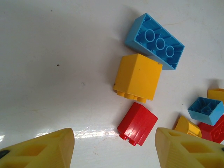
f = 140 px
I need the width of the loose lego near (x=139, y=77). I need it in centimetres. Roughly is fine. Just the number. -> 4
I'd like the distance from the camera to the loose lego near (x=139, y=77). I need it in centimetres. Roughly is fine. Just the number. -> 13
